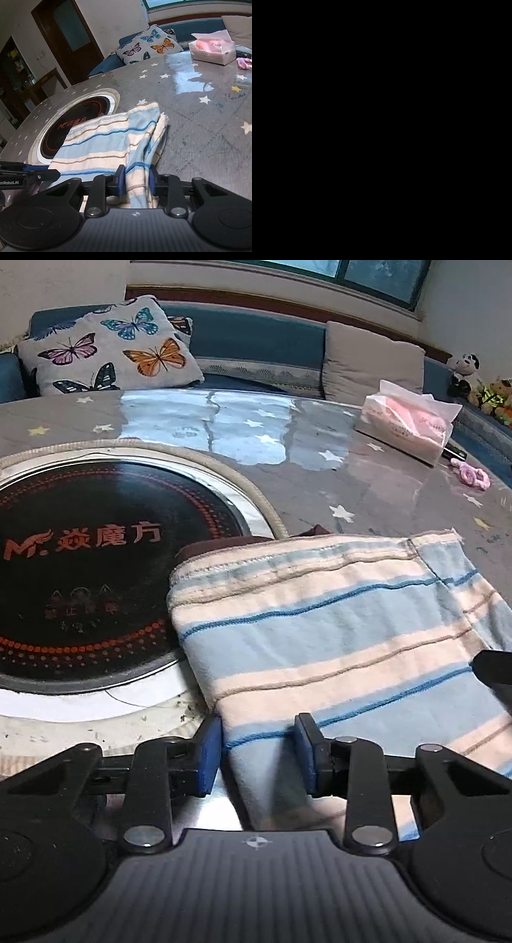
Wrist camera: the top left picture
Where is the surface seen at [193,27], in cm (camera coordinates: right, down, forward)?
(75.7, -117.3, 125.9)

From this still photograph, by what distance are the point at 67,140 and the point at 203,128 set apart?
0.807ft

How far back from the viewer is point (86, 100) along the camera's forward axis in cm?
44.5

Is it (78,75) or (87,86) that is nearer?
(87,86)

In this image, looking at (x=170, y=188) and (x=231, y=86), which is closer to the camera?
(x=170, y=188)

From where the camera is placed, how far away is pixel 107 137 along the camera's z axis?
0.210m

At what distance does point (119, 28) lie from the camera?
5.489 ft

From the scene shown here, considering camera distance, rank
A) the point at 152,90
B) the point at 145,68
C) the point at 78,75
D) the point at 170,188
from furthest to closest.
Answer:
1. the point at 78,75
2. the point at 145,68
3. the point at 152,90
4. the point at 170,188

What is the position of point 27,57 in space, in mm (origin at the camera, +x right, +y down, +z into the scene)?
(-2037, -1426, 2212)

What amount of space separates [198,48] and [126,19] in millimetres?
1752

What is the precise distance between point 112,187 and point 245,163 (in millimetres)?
145

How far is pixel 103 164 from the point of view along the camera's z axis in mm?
168

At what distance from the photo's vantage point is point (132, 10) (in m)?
1.466

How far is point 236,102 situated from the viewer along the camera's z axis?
0.605ft

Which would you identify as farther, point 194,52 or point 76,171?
point 194,52

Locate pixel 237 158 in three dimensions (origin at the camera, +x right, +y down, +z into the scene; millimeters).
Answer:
(127, 36, 125)

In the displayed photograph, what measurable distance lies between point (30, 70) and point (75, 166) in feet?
10.599

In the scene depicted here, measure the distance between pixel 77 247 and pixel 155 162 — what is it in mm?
141

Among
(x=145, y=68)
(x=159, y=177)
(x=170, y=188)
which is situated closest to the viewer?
(x=170, y=188)

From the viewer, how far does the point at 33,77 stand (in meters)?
2.331

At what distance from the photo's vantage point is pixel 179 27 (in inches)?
52.18

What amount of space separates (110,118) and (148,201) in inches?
6.14

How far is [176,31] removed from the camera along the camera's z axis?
4.467 feet
